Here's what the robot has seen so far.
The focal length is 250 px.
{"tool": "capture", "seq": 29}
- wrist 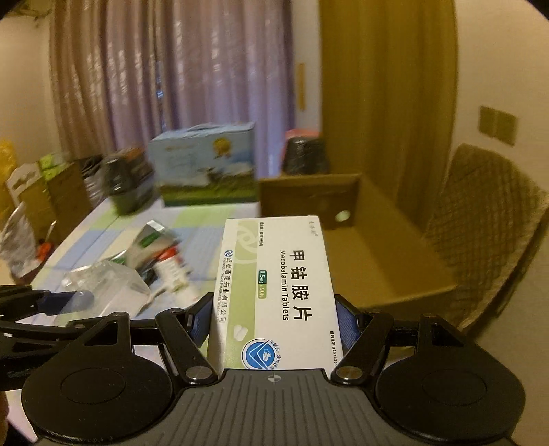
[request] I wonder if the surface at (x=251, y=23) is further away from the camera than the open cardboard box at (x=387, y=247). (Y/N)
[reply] Y
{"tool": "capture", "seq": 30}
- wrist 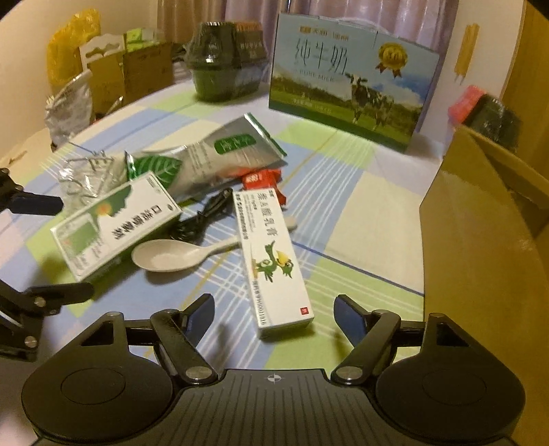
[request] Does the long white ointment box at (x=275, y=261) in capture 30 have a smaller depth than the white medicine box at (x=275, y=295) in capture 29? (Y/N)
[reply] N
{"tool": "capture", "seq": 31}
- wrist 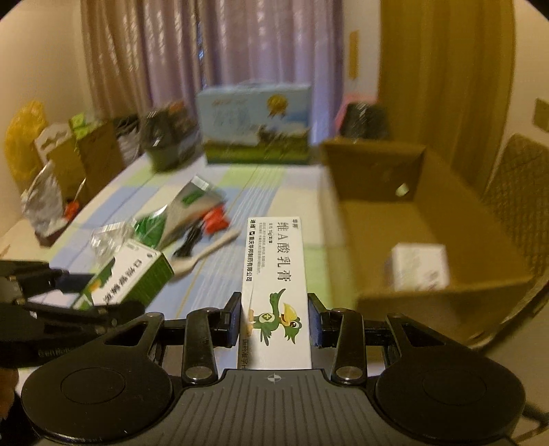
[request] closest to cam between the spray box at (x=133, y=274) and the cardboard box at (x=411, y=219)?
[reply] The spray box
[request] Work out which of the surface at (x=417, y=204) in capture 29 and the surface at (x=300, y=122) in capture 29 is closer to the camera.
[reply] The surface at (x=417, y=204) in capture 29
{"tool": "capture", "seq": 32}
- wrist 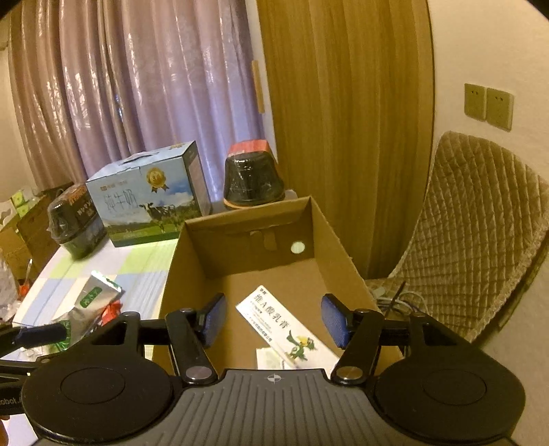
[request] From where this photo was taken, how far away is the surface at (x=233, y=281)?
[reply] 0.459 metres
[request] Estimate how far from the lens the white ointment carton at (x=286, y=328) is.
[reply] 0.365 metres
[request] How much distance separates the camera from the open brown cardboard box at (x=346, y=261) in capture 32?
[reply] 0.282 metres
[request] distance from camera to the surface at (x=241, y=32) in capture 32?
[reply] 1.039 metres
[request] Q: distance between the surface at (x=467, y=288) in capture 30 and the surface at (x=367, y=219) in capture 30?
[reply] 0.150 metres
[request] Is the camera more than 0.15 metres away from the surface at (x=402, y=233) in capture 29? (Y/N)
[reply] Y
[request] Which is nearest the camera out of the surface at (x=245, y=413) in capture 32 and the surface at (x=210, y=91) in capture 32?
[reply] The surface at (x=245, y=413) in capture 32
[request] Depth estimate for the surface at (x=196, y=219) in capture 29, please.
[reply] 0.637 metres
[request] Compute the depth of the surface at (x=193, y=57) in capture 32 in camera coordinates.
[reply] 1.103 metres
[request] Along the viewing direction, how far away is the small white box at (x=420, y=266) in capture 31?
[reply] 0.277 metres
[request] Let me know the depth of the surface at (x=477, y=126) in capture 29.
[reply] 0.571 metres
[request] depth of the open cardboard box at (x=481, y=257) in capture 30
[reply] 0.131 metres
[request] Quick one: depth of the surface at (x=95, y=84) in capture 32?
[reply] 1.062 metres
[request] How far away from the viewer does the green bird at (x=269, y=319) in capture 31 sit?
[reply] 0.124 metres
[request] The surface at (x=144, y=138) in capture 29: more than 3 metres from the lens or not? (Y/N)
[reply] N
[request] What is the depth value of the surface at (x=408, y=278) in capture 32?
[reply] 0.779 metres
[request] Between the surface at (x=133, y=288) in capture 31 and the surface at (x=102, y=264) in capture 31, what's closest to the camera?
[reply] The surface at (x=133, y=288) in capture 31
